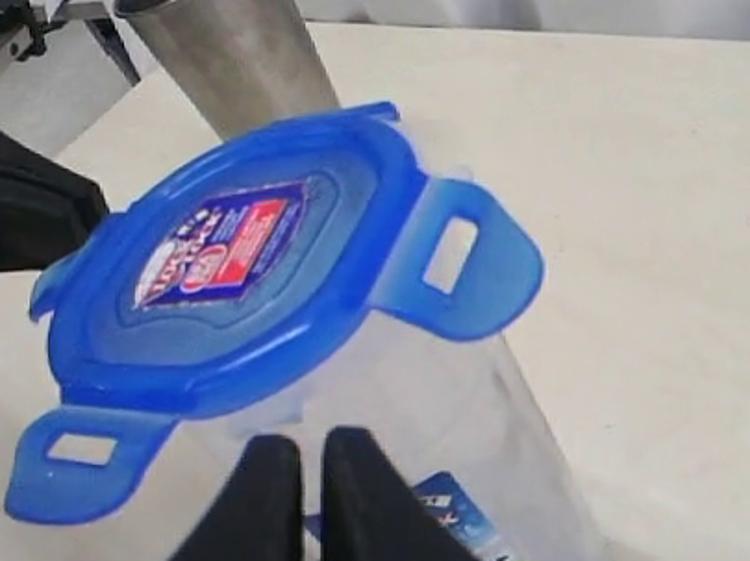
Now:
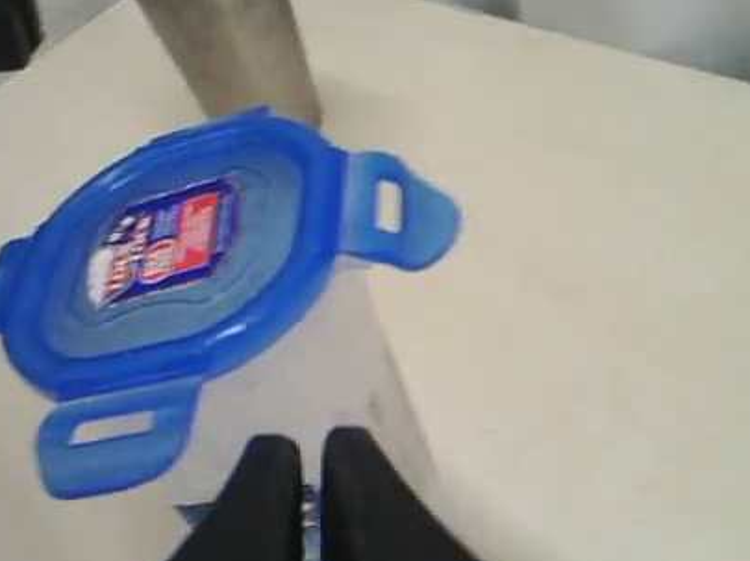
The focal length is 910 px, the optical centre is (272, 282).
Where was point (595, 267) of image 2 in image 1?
[671, 247]
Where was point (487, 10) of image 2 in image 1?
[504, 26]
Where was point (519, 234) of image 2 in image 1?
[583, 228]
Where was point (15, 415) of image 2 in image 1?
hidden
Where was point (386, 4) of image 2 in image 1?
[402, 40]
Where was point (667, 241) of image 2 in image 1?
[743, 209]
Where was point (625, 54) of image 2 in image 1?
[656, 42]
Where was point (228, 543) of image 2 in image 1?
on the gripper
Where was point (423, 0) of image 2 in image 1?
[438, 30]
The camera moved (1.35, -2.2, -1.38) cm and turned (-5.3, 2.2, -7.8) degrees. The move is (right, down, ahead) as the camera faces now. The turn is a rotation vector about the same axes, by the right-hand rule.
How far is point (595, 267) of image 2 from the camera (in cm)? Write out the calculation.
Same point in image 1: (671, 247)
Lens distortion: small
With the camera's turn undone = (671, 247) rotated by (5.3, -2.2, 7.8) degrees = (639, 215)
Disparity in y = 215 - 267 = -52 px
Pixels from centre = 215 - 282 = -67 px
Depth = (focal length * move down - pixels from centre * move ahead) / disparity = (910 * (-2.2) - (-67) * (-1.38)) / (-52) = (-2002 - 92.46) / (-52) = -2094.46 / (-52) = 40.3 cm
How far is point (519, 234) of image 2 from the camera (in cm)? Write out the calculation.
Same point in image 1: (583, 228)
Lens distortion: small
With the camera's turn undone = (583, 228) rotated by (5.3, -2.2, 7.8) degrees = (557, 185)
Disparity in y = 185 - 234 = -49 px
Pixels from centre = 185 - 282 = -97 px
Depth = (focal length * move down - pixels from centre * move ahead) / disparity = (910 * (-2.2) - (-97) * (-1.38)) / (-49) = (-2002 - 133.86) / (-49) = -2135.86 / (-49) = 43.6 cm
